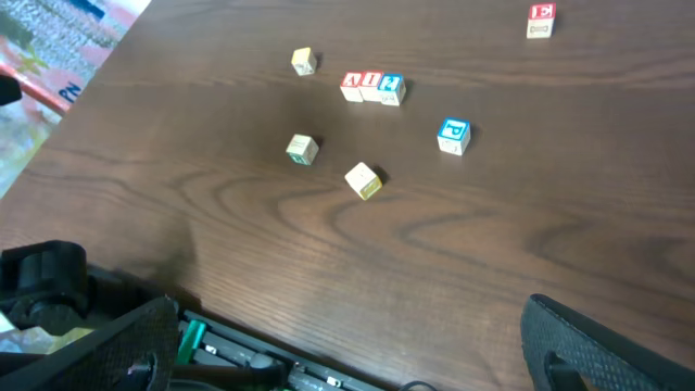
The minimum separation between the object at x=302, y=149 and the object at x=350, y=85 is 0.088 metres.
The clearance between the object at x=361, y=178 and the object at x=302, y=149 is 0.080 metres.
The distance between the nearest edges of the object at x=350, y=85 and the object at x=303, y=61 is 0.090 metres.
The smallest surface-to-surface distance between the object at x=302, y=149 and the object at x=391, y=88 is 0.112 metres.
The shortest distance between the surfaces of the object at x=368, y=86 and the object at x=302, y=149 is 0.099 metres.
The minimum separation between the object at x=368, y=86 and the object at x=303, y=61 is 0.094 metres.
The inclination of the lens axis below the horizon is 56 deg.
